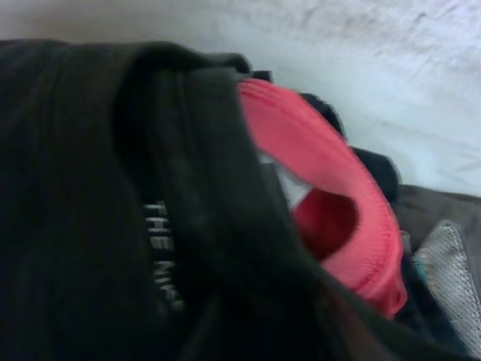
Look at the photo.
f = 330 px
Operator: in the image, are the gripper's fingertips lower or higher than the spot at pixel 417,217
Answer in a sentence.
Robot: In the image, the gripper's fingertips appear lower than the spot at pixel 417,217.
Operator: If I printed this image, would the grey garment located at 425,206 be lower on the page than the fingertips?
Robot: No.
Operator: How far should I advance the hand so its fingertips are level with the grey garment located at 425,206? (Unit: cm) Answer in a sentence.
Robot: The along-axis distance from the fingertips to the grey garment located at 425,206 works out to 8.2 cm.
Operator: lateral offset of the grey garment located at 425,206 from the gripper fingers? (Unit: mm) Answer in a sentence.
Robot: For the fingers to line up with the grey garment located at 425,206, the hand should shift 86 mm right.
